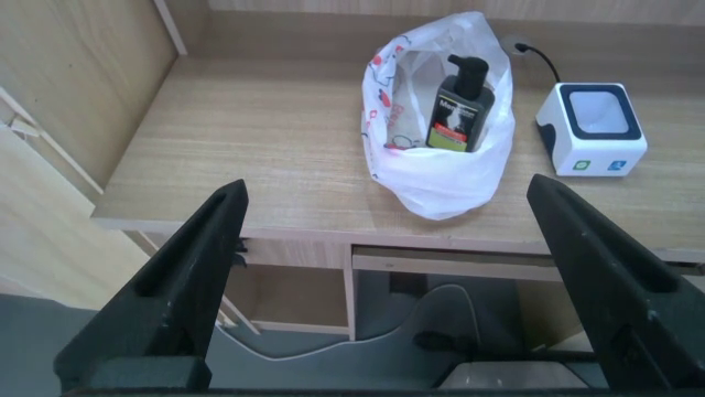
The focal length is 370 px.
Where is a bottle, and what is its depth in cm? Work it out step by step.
Position in the image: (464, 103)
Edges: (437, 97), (487, 112)
Apparent size = √((487 - 437)² + (112 - 97)²) = 52 px
Actual size ≈ 6.1 cm
Distance from the camera = focal length × actual size / apparent size = 370 × 6.1 / 52 = 43.4 cm
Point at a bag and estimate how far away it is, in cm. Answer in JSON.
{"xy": [442, 181], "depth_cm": 39.6}
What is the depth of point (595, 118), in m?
0.46
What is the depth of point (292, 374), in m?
0.99
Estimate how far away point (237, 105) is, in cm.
55.2
